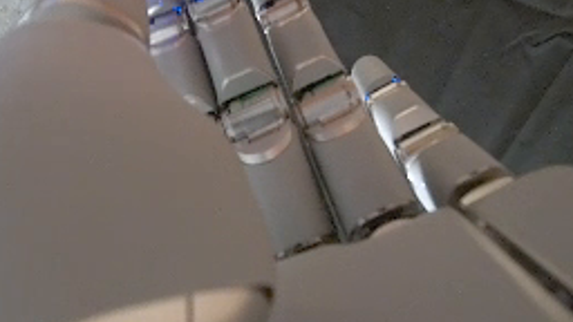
**Tell me the distance from the camera to the surface at column 435, row 25. [cm]**
64.8 cm

**Length of the straight line joining the surface at column 392, row 43 and the surface at column 500, row 70 (cm)?**
13.6 cm

**Estimate depth: the surface at column 500, row 70. [cm]**
61.4 cm

**The surface at column 524, row 12 and the surface at column 408, row 48: distance (cm)?**
13.7 cm

**From this vantage point, how far off is the surface at column 392, row 43 (cm)?**
67.9 cm

**Depth estimate for the surface at column 524, row 12, please. [cm]**
59.5 cm

